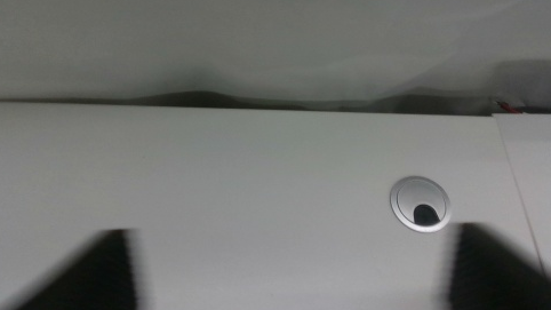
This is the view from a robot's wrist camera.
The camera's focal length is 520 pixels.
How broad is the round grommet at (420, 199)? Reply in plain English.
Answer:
Looks like 5.5 cm.
